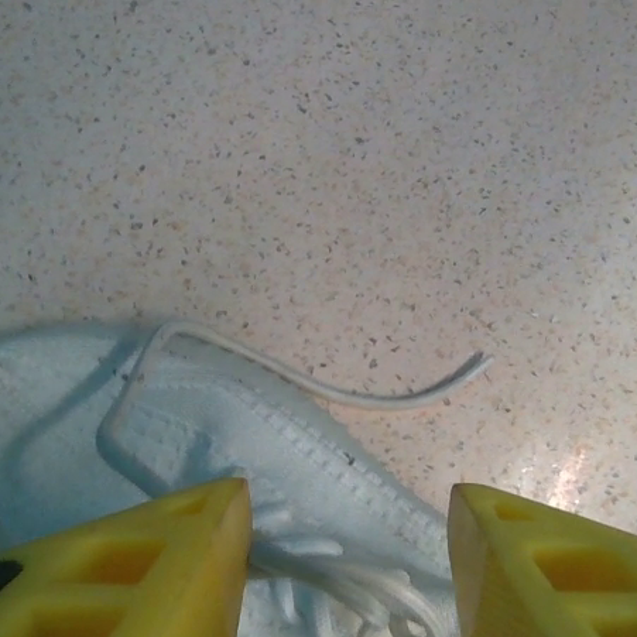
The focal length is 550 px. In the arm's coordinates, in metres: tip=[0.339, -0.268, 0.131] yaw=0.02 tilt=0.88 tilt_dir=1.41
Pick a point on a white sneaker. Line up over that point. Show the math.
White sneaker: at (156, 427)
Going straight down, the gripper lands at: (295, 523)
Gap right in the picture ≈ -0.044 m
Gap up in the picture ≈ 0.029 m
Picture right, in the arm's axes = (cos(yaw), sin(yaw)) = (cos(0.02), sin(0.02)) = (1.000, 0.020)
Picture up, in the arm's axes = (-sin(yaw), cos(yaw)) = (-0.020, 1.000)
Move = gap right · picture right + gap up · picture up = -0.044 · (1.000, 0.020) + 0.029 · (-0.020, 1.000) = (-0.045, 0.028) m
New position = tip + move = (0.339, -0.268) + (-0.045, 0.028) = (0.294, -0.240) m
Length of the move = √((-0.045)² + 0.028²) = 0.053 m
Lined up to begin with (within 0.02 m)? 0.053 ≥ 0.02, so no
